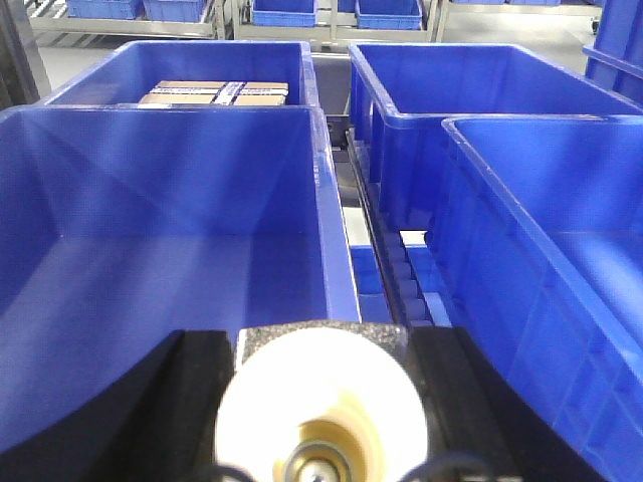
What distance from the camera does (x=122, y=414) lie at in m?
0.08

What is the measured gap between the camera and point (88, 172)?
1.947 ft

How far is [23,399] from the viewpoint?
425 mm

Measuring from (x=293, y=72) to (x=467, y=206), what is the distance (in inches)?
22.53

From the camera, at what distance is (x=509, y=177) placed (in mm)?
623

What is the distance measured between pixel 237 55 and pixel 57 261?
561 mm

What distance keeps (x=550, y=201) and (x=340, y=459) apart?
63.4 centimetres

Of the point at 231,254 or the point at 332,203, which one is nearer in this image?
the point at 332,203

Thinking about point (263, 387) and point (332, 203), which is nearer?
point (263, 387)

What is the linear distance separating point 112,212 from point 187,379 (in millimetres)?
571

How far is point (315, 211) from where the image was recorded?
41.5 centimetres

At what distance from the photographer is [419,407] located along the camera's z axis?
0.294 ft

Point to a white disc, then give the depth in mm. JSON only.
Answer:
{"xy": [322, 406], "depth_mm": 99}

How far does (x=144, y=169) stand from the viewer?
59.5cm

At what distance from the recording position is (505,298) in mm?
433

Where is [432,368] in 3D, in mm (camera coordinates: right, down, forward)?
(24, 28, 95)

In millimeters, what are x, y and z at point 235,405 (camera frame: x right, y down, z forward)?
(-14, 35, 95)

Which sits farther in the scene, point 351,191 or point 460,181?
point 351,191
